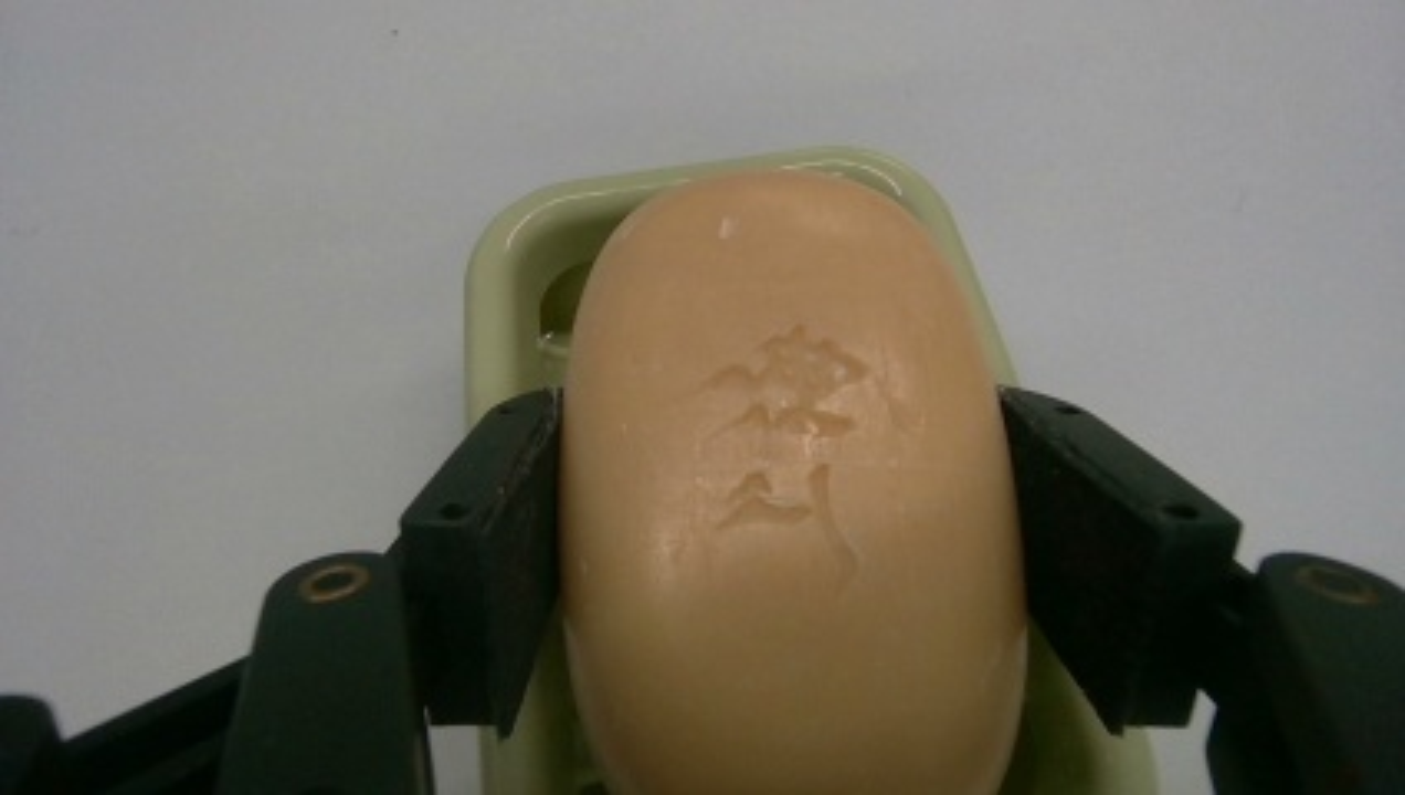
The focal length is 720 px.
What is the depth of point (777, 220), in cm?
8.9
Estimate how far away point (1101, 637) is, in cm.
7.3
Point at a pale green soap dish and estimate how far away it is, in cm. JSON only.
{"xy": [538, 243], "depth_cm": 12.6}
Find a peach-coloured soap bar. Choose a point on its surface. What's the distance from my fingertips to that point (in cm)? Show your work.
Where the fingertips would meet: pixel (764, 445), depth ≈ 11.4 cm
Peach-coloured soap bar: pixel (793, 587), depth ≈ 7.1 cm
Forward = object depth - fingertip depth = 7.1 - 11.4 = -4.3 cm
Right of the fingertips ≈ -0.1 cm
Down from the fingertips ≈ 1.1 cm
Distance = sqrt(forward^2 + right^2 + down^2) = sqrt((-4.3)^2 + (-0.1)^2 + 1.1^2) = 4.4 cm
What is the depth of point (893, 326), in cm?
8.2
